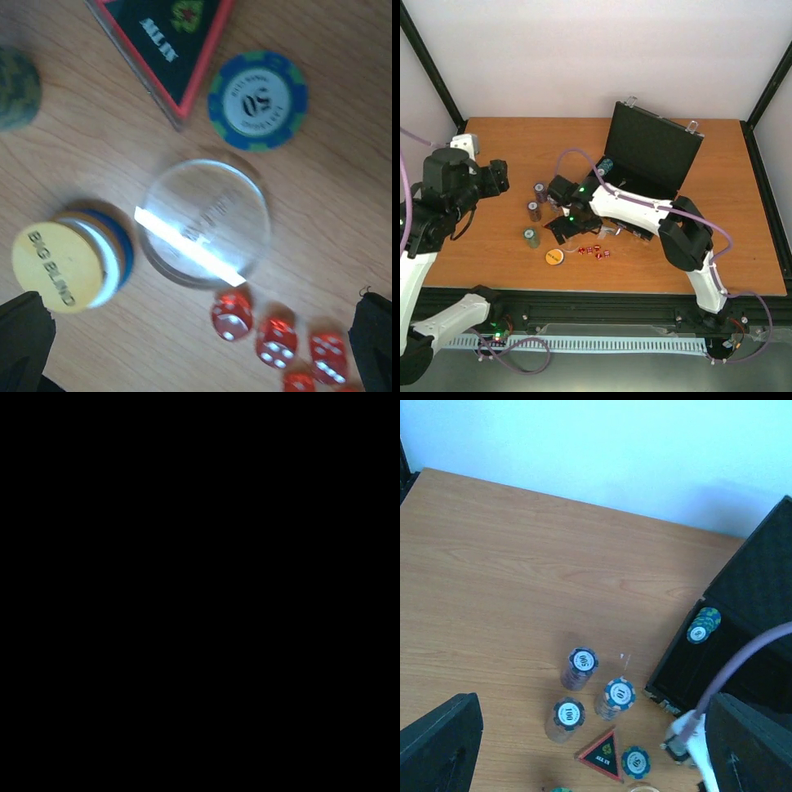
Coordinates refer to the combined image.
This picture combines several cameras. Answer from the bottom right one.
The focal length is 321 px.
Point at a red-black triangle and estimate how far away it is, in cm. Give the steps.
Position in the image: (603, 755)
Endpoints: (578, 758), (616, 754)
Span in pixels = √((616 − 578)² + (758 − 754)²) = 38 px
Physical span ≈ 5.2 cm
Distance = focal length × physical span ÷ span in pixels = 321 × 5.2 ÷ 38 = 43.9 cm
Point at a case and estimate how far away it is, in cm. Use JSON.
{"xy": [791, 612], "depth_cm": 51.4}
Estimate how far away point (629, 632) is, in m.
0.54
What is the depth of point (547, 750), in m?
0.41
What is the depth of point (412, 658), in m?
0.44
